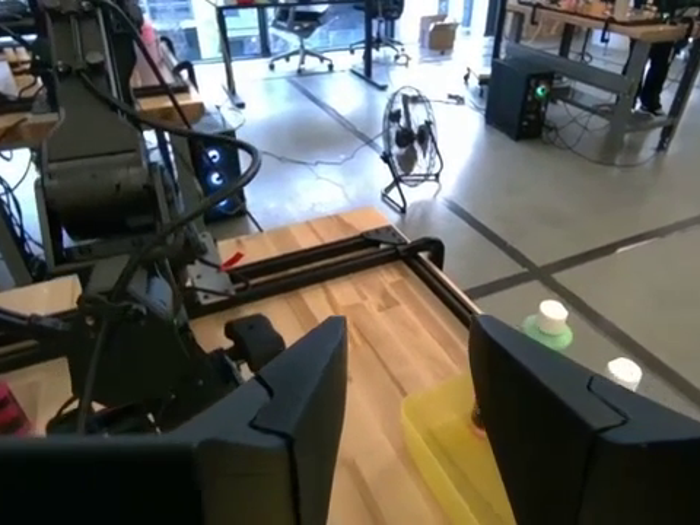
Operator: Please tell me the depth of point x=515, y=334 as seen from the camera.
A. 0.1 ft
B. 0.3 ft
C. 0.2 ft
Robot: B
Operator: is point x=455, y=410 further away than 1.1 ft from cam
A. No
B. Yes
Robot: B
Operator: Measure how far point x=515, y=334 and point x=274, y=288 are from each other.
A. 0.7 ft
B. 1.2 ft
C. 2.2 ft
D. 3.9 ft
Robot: C
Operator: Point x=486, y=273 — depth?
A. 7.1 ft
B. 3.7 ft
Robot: A
